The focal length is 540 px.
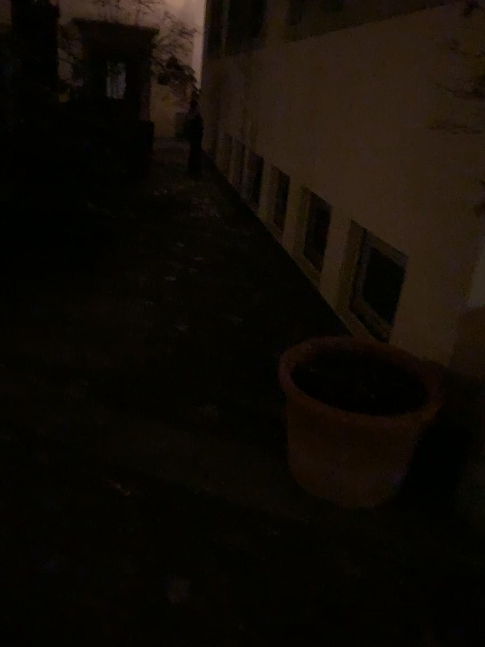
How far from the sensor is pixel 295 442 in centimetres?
195

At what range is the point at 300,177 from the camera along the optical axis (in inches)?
160

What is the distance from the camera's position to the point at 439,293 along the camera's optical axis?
2158 mm

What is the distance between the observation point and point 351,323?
328cm

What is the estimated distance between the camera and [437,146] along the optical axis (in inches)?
87.8

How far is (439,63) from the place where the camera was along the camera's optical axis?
2.20 meters

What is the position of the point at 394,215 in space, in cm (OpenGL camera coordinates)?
(75, 50, -263)

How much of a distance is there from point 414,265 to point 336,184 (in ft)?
3.77

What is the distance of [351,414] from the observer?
1749 millimetres

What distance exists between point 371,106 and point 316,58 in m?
1.39

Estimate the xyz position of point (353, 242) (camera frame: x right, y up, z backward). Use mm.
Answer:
(701, 461, -3352)

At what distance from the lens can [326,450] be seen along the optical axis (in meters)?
1.81

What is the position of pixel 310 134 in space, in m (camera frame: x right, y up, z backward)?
(0.51, 1.34, -3.94)

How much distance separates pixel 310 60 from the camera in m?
4.12
